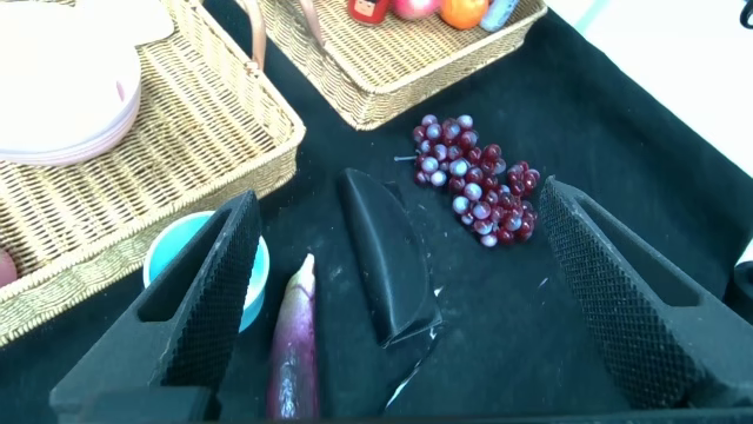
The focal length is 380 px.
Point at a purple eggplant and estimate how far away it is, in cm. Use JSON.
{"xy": [294, 382], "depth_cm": 28.4}
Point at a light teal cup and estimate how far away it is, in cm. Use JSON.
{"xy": [181, 230], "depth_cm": 26.3}
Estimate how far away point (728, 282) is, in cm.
50.7
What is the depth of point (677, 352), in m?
0.071
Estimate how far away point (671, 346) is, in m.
0.072
